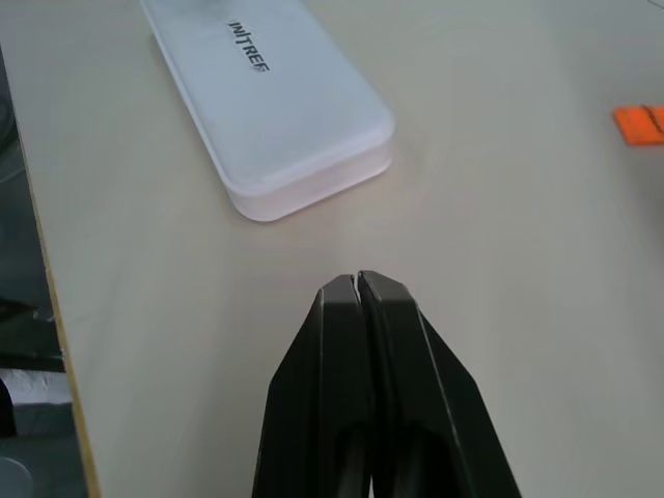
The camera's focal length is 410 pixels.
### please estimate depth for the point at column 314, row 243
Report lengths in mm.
159 millimeters

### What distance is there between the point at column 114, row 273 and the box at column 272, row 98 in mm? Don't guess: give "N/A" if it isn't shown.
92 millimeters

